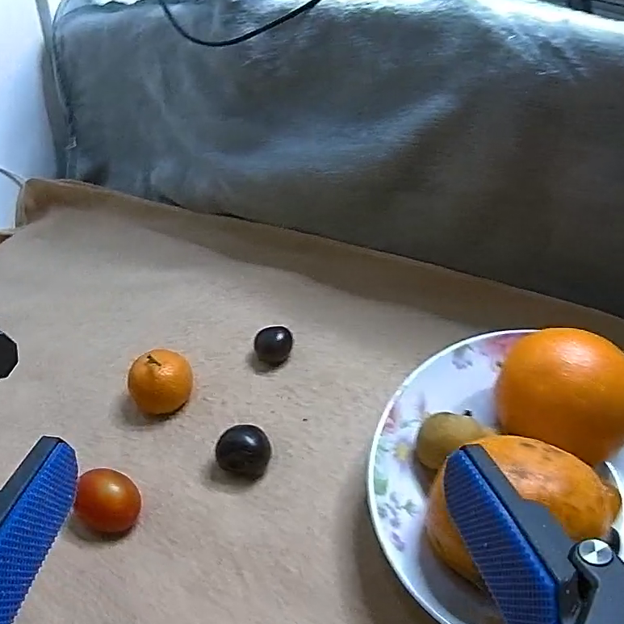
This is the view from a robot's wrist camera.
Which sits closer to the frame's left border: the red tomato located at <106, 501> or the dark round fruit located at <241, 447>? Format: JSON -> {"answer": "the red tomato"}
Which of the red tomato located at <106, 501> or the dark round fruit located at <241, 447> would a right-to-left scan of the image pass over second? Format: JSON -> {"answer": "the red tomato"}
